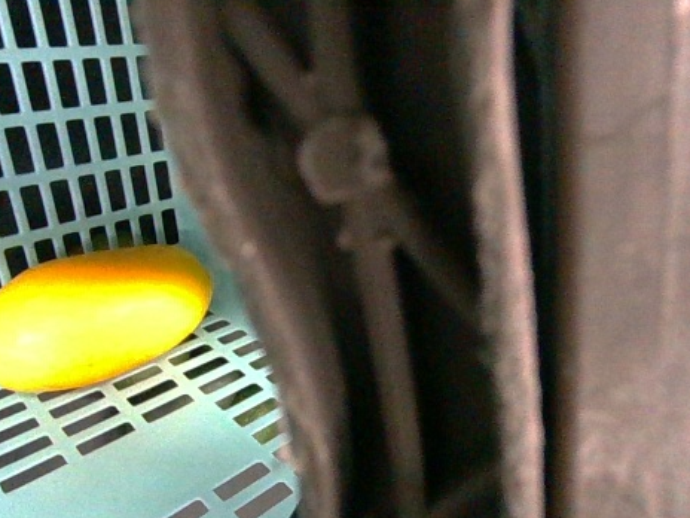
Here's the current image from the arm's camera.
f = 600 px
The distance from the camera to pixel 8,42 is 255 millimetres.
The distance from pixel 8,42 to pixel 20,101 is 23 millimetres.
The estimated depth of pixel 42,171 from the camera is 276 millimetres.
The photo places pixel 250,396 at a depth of 274 millimetres.
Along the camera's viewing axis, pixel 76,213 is 289 millimetres out.
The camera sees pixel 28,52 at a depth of 261 millimetres.
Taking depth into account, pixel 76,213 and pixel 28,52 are 71 millimetres apart.
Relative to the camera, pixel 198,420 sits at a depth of 259 millimetres.
